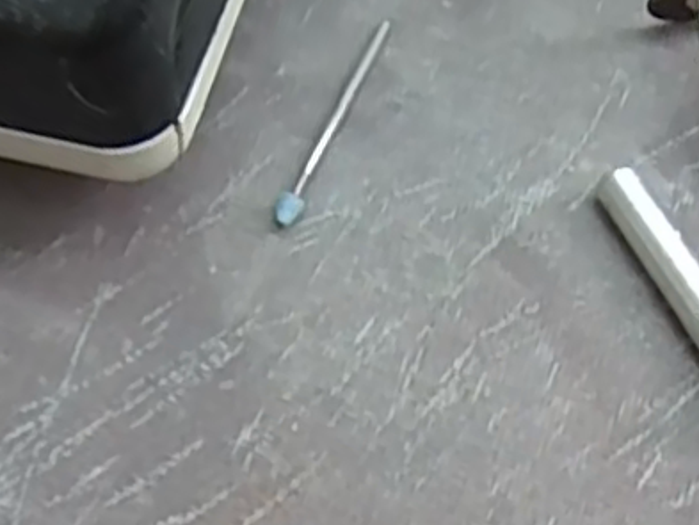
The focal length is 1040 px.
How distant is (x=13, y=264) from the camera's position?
0.171 meters

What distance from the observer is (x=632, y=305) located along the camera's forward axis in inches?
6.67

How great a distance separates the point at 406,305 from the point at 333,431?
24mm

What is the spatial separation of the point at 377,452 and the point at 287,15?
84 mm

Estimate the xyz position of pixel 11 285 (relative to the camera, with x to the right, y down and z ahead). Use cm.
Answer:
(-5.5, 0.4, 17.0)

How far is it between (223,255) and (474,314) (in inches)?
1.66

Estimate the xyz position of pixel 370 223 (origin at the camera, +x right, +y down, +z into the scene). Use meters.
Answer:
(0.004, -0.007, 0.175)

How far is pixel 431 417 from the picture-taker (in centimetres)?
16.1

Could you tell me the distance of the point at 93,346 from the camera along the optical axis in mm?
166

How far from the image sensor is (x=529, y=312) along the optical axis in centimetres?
16.8

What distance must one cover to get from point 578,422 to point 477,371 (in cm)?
1.7

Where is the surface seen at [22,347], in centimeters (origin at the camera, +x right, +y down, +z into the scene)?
(-5.2, 1.3, 16.5)

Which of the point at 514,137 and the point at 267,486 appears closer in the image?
the point at 267,486

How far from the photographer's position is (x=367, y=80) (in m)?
0.187

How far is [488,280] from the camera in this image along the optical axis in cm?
17.1

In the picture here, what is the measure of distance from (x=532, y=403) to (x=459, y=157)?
4.5 centimetres

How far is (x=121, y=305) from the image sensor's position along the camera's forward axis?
0.169 metres

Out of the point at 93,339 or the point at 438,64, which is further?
the point at 438,64

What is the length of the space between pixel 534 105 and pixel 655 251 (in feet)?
0.119

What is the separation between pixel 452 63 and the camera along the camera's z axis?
0.625 feet

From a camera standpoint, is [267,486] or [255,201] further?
[255,201]
